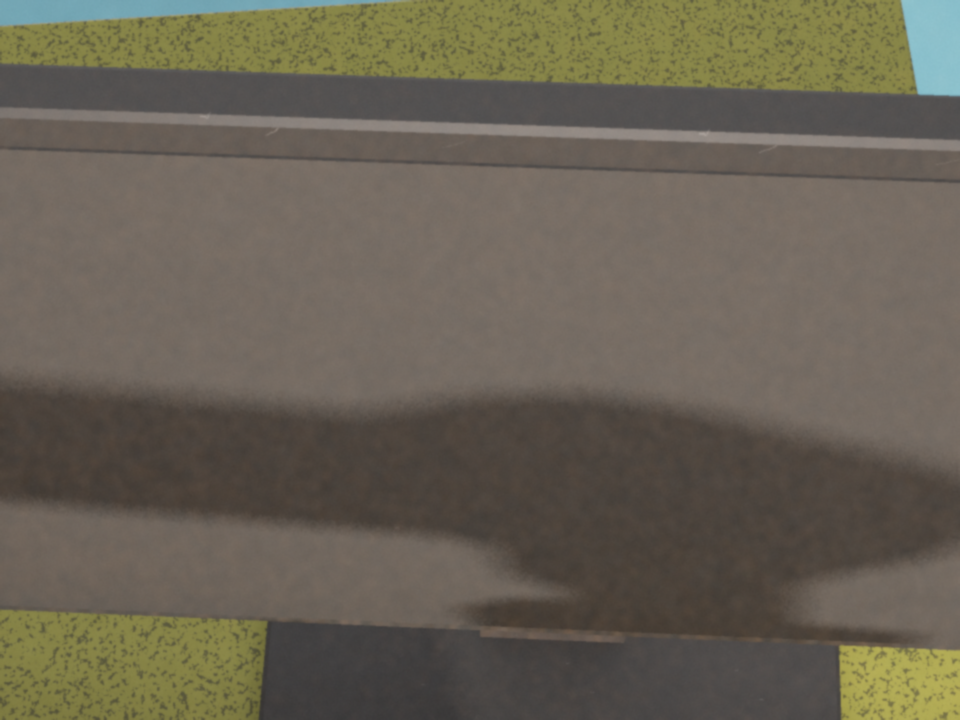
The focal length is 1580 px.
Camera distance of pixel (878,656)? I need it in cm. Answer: 61.2 cm
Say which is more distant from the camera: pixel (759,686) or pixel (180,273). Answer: pixel (759,686)
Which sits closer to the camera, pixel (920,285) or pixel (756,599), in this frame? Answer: pixel (920,285)
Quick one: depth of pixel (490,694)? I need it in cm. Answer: 59.8 cm
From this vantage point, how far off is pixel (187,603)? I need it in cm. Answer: 51.4 cm
